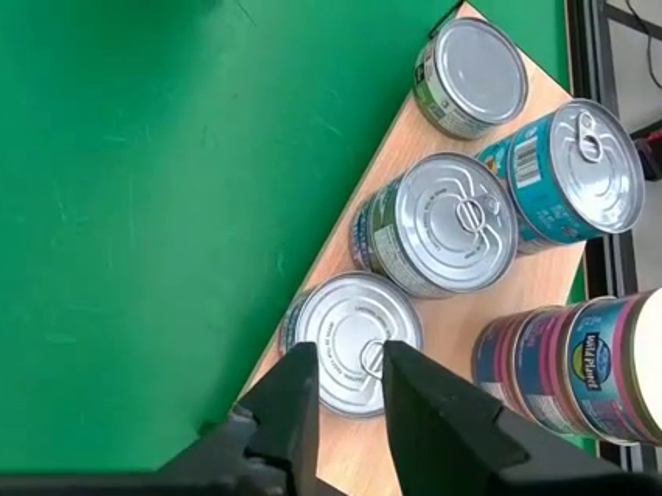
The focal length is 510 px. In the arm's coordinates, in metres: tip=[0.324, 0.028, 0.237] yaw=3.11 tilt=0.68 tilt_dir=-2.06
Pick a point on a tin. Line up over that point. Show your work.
Tin: at (471, 75)
Where the gripper would land: (188, 389)
Offset right in the image: about 0.178 m
Offset up in the image: about 0.221 m
Image right, in the arm's axes = (cos(yaw), sin(yaw)) = (cos(3.11), sin(3.11)) = (-1.000, 0.032)
Image up, in the arm's axes = (-sin(yaw), cos(yaw)) = (-0.032, -1.000)
Move = offset right * image right + offset up * image up = 0.178 * (-1.000, 0.032) + 0.221 * (-0.032, -1.000) = (-0.185, -0.215) m
Target = tip + move = (0.324, 0.028) + (-0.185, -0.215) = (0.139, -0.187) m
Distance to move = sqrt((-0.185)^2 + (-0.215)^2) = 0.284 m
Lined up already (within 0.02 m)? 0.284 >= 0.02, so no
